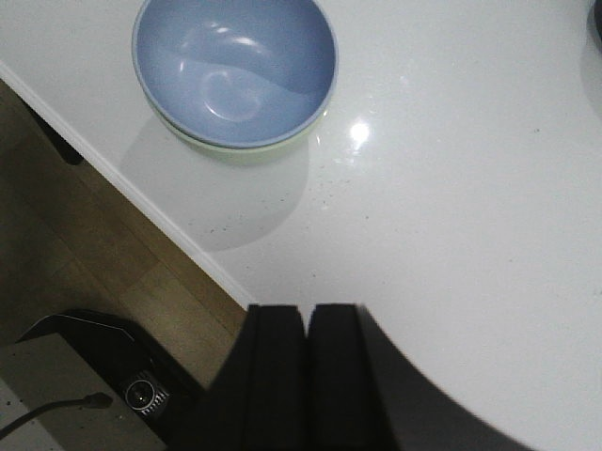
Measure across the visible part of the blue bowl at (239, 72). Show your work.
Physical span ~ 13.1 cm
Edge pixels: (136, 74), (335, 74)
Span in the image = 335 - 136 = 199 px
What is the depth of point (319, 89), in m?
0.332
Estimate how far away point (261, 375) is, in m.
0.085
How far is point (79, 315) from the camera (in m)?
1.007
